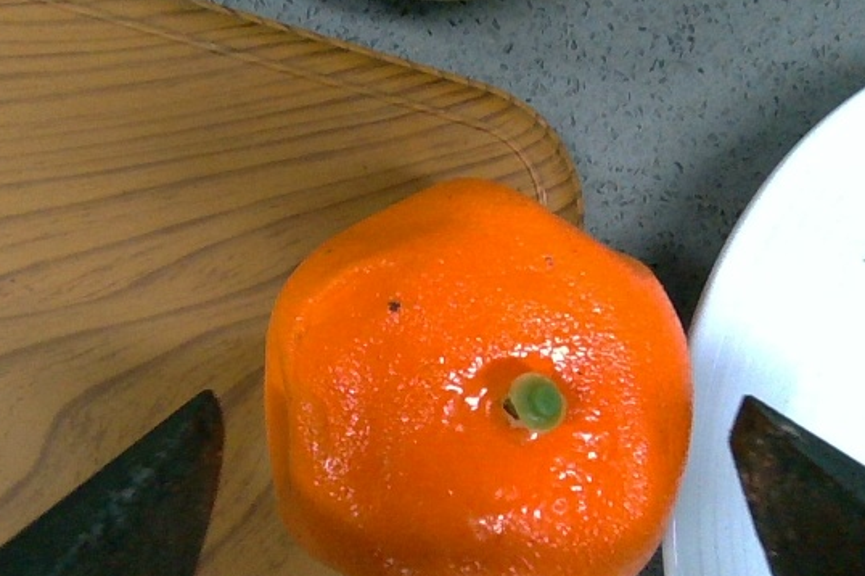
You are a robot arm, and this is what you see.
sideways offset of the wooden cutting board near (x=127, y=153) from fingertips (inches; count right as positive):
-2.9
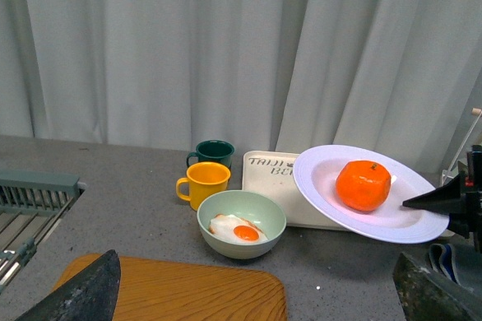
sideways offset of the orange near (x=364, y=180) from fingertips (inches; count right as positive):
7.2
